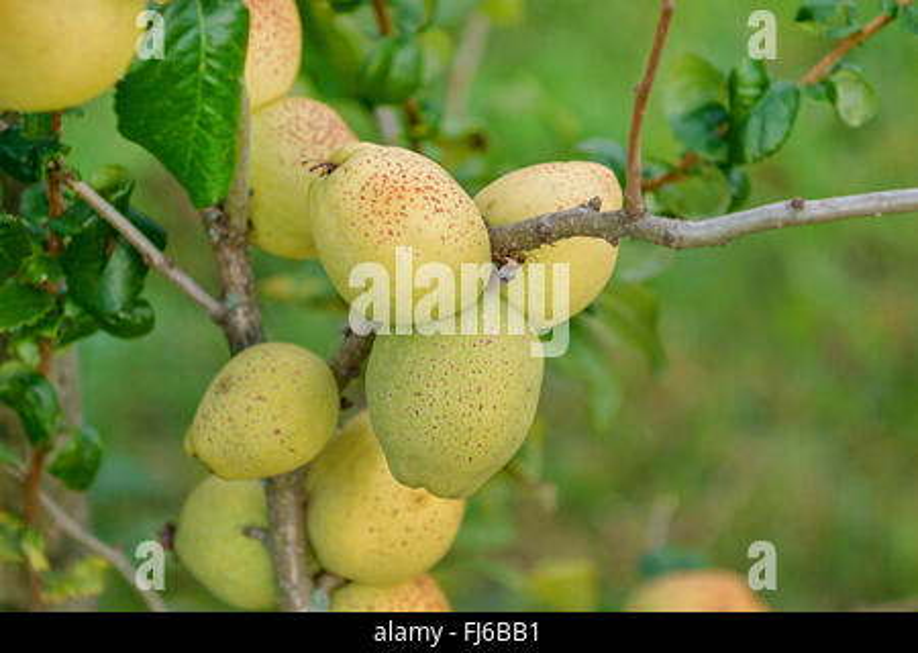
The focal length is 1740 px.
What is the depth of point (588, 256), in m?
0.440
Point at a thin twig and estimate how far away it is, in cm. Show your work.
Location: (247, 337)
Edge pixels: (243, 92), (300, 611)
Size in the image = √((300 − 243)² + (611 − 92)²) = 522 px
Real size ≈ 14.4 cm
Depth = focal length × real size / size in the image = 1740 × 14.4 / 522 = 48.0 cm
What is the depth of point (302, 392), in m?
0.449
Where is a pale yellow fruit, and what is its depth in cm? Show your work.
Location: (453, 403)
Edge pixels: (388, 460), (533, 335)
Size in the image = √((533 − 388)² + (460 − 335)²) = 191 px
Real size ≈ 4.7 cm
Depth = focal length × real size / size in the image = 1740 × 4.7 / 191 = 42.8 cm
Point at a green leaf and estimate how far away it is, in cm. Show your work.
Location: (109, 266)
Edge pixels: (84, 307), (139, 213)
Size in the image = √((139 − 84)² + (307 − 213)²) = 109 px
Real size ≈ 2.9 cm
Depth = focal length × real size / size in the image = 1740 × 2.9 / 109 = 46.3 cm
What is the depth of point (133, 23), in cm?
41.9
